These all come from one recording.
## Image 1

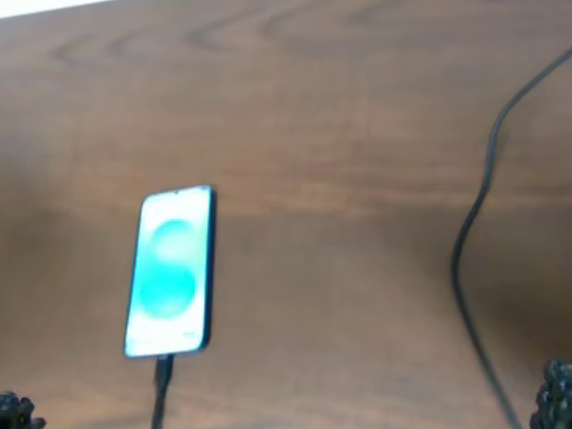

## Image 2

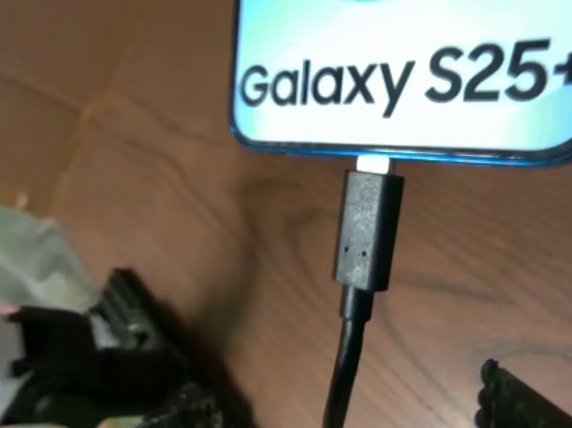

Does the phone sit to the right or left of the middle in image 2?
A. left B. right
B
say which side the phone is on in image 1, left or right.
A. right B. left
B
